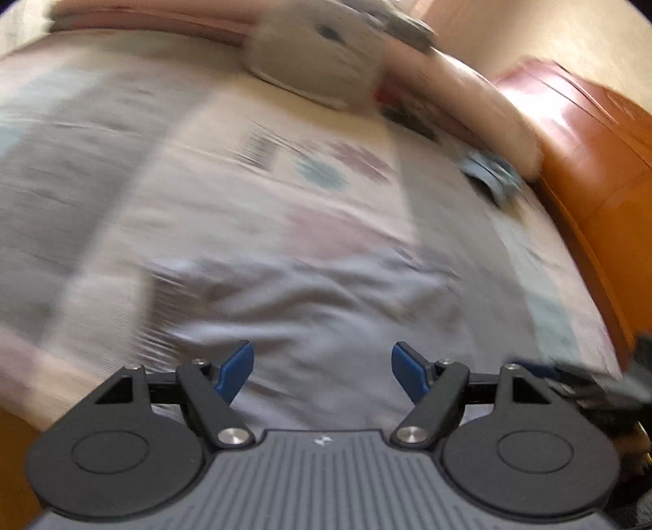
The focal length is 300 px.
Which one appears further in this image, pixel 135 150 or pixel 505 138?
pixel 505 138

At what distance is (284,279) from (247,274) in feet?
0.098

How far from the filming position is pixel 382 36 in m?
0.580

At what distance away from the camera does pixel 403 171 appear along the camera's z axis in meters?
0.514

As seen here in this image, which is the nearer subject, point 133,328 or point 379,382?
point 133,328

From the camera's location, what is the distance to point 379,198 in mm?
425

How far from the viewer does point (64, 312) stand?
17.0 centimetres

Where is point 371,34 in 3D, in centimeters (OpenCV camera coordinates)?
(12.2, -58.6, 56.4)

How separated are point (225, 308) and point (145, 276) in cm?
7.8

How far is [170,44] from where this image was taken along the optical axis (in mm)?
539

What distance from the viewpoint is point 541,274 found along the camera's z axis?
1.743 feet

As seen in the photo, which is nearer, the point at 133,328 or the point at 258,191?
the point at 133,328

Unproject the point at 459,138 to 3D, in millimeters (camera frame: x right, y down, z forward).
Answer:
(452, -446, 851)

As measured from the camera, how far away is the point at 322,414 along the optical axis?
0.651ft

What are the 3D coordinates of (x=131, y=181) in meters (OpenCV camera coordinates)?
(-0.202, -0.098, 0.265)

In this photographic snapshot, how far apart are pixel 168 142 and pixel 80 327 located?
25.4 centimetres

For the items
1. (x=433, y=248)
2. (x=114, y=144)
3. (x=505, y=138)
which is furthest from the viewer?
(x=505, y=138)

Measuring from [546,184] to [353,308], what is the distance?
1.130 metres

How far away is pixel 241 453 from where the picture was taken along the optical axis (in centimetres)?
5.3

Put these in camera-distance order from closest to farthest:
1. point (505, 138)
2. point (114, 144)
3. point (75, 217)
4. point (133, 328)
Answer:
1. point (133, 328)
2. point (75, 217)
3. point (114, 144)
4. point (505, 138)

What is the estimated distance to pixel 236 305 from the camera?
0.217 meters

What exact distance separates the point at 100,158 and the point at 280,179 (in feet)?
0.750

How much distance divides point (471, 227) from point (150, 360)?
1.702 ft
